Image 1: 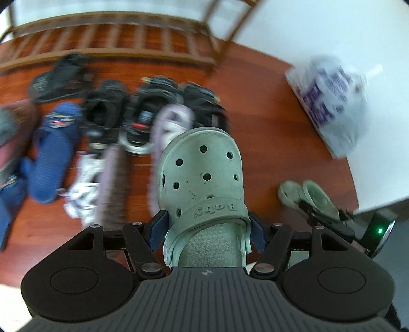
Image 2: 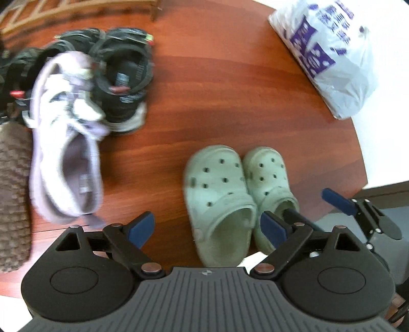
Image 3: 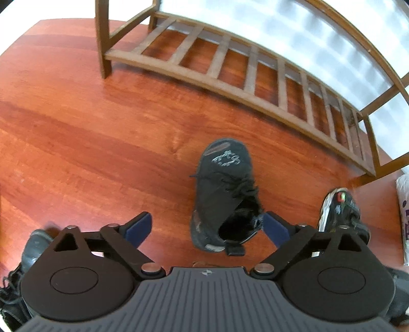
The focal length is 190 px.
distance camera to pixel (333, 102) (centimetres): 46
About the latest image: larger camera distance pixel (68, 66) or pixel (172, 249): pixel (68, 66)
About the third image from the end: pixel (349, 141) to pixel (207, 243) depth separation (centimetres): 40
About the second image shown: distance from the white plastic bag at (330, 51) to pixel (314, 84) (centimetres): 12
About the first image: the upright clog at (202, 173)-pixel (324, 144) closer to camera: upright clog at (202, 173)
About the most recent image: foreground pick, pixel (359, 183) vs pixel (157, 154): pixel (157, 154)
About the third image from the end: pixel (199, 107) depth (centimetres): 32
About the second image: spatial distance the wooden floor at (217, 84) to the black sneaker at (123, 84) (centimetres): 19
